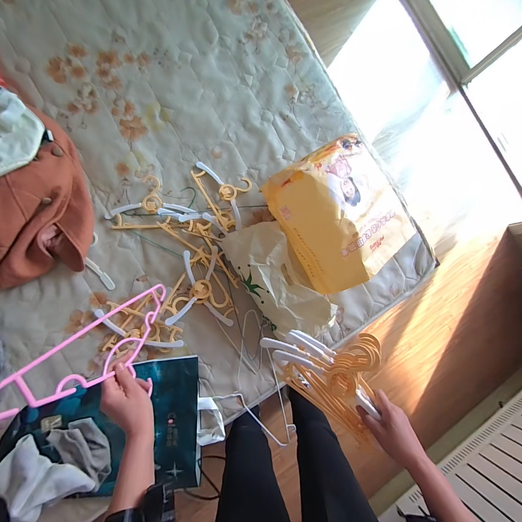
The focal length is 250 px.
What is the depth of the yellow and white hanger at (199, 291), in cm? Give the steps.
Endpoints: (215, 246), (215, 317)
Real span ≈ 21.7 cm
Span in pixels = 317 - 246 = 71 px
Distance from the camera = focal length × real span / span in pixels = 250 × 21.7 / 71 = 76.4 cm
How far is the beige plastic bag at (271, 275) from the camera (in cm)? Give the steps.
Endpoints: (248, 226), (317, 336)
Real span ≈ 38.7 cm
Span in pixels = √((317 - 248)² + (336 - 226)²) = 130 px
Distance from the camera = focal length × real span / span in pixels = 250 × 38.7 / 130 = 74.4 cm
